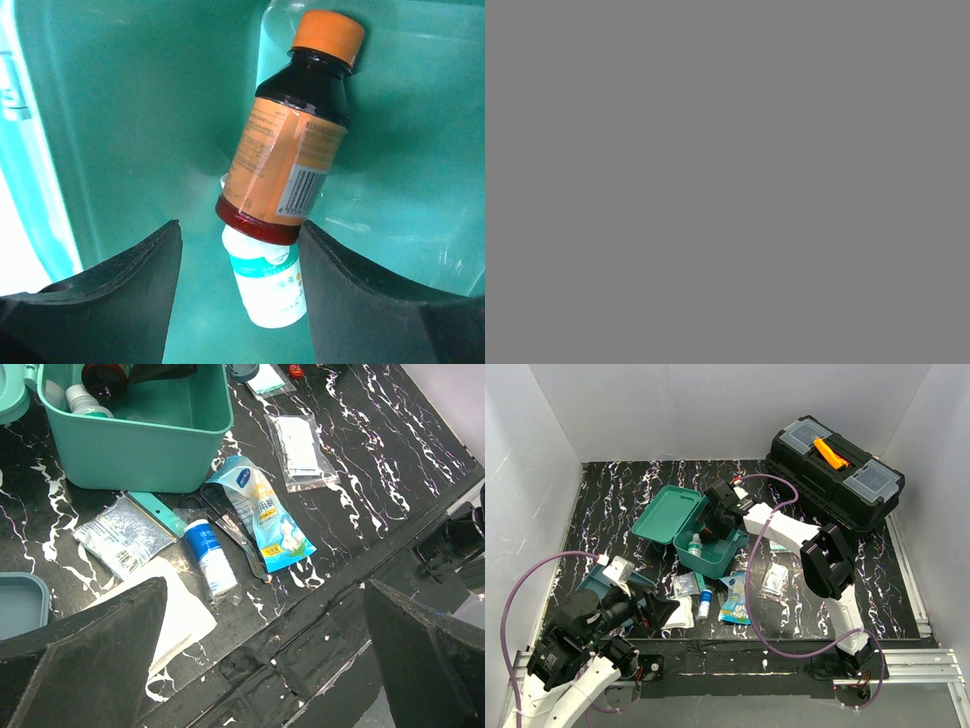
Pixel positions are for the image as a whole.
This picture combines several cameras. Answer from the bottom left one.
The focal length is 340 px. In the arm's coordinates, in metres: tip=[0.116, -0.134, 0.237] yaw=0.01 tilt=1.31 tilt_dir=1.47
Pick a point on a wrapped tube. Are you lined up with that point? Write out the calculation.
Wrapped tube: at (210, 559)
Going straight down, the gripper lands at: (178, 642)
Gap right in the picture ≈ 0.022 m
Gap up in the picture ≈ 0.086 m
Picture right, in the arm's axes = (cos(yaw), sin(yaw)) = (cos(0.01), sin(0.01)) = (1.000, 0.010)
Picture up, in the arm's axes = (-sin(yaw), cos(yaw)) = (-0.010, 1.000)
Move = gap right × picture right + gap up × picture up = 0.022 × (1.000, 0.010) + 0.086 × (-0.010, 1.000) = (0.021, 0.086) m
Goal = tip + move = (0.116, -0.134) + (0.021, 0.086) = (0.137, -0.048) m
Length of the move = √(0.021² + 0.086²) = 0.089 m
Lined up (within 0.02 m)? 0.089 ≥ 0.02, so no
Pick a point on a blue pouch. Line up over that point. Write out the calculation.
Blue pouch: at (260, 511)
Going straight down, the gripper lands at: (178, 642)
Gap right in the picture ≈ 0.076 m
Gap up in the picture ≈ 0.152 m
Picture right, in the arm's axes = (cos(yaw), sin(yaw)) = (cos(0.01), sin(0.01)) = (1.000, 0.010)
Picture up, in the arm's axes = (-sin(yaw), cos(yaw)) = (-0.010, 1.000)
Move = gap right × picture right + gap up × picture up = 0.076 × (1.000, 0.010) + 0.152 × (-0.010, 1.000) = (0.074, 0.153) m
Goal = tip + move = (0.116, -0.134) + (0.074, 0.153) = (0.190, 0.019) m
Length of the move = √(0.074² + 0.153²) = 0.170 m
Already lined up (within 0.02 m)? 0.170 ≥ 0.02, so no
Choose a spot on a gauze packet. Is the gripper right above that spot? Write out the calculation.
Gauze packet: at (122, 535)
Going straight down, the gripper lands at: (178, 642)
Gap right in the picture ≈ -0.069 m
Gap up in the picture ≈ 0.104 m
Picture right, in the arm's axes = (cos(yaw), sin(yaw)) = (cos(0.01), sin(0.01)) = (1.000, 0.010)
Picture up, in the arm's axes = (-sin(yaw), cos(yaw)) = (-0.010, 1.000)
Move = gap right × picture right + gap up × picture up = -0.069 × (1.000, 0.010) + 0.104 × (-0.010, 1.000) = (-0.070, 0.103) m
Goal = tip + move = (0.116, -0.134) + (-0.070, 0.103) = (0.046, -0.031) m
Length of the move = √((-0.070)² + 0.103²) = 0.125 m
Lined up (within 0.02 m)? 0.125 ≥ 0.02, so no
